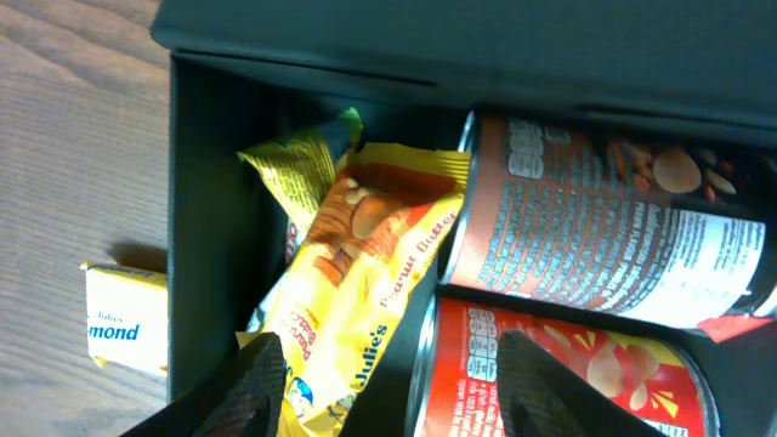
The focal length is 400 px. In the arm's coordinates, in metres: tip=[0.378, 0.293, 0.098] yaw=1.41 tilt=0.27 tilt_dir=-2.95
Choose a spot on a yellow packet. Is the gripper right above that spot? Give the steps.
Yellow packet: pixel (390, 210)
Spot straight below the gripper: (396, 294)
Offset right in the picture ≈ -0.003 m
Offset up in the picture ≈ 0.029 m
Picture right, in the arm's axes = (cos(yaw), sin(yaw)) = (cos(1.41), sin(1.41)) = (0.160, 0.987)
Picture up, in the arm's axes = (-sin(yaw), cos(yaw)) = (-0.987, 0.160)
Move = offset right × picture right + offset up × picture up = -0.003 × (0.160, 0.987) + 0.029 × (-0.987, 0.160) = (-0.029, 0.002) m
Target = tip + move = (0.378, 0.293) + (-0.029, 0.002) = (0.349, 0.295) m
Length of the move = √((-0.029)² + 0.002²) = 0.029 m
Lined up (within 0.02 m)? 0.029 ≥ 0.02, so no
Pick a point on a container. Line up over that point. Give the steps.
Container: pixel (640, 372)
Spot straight below the gripper: (396, 294)
Offset right in the picture ≈ 0.089 m
Offset up in the picture ≈ -0.030 m
Picture right, in the arm's axes = (cos(yaw), sin(yaw)) = (cos(1.41), sin(1.41)) = (0.160, 0.987)
Picture up, in the arm's axes = (-sin(yaw), cos(yaw)) = (-0.987, 0.160)
Move = offset right × picture right + offset up × picture up = 0.089 × (0.160, 0.987) + (-0.030) × (-0.987, 0.160) = (0.044, 0.083) m
Target = tip + move = (0.378, 0.293) + (0.044, 0.083) = (0.422, 0.376) m
Length of the move = √(0.044² + 0.083²) = 0.094 m
Lined up to begin with (within 0.02 m)? 0.094 ≥ 0.02, so no
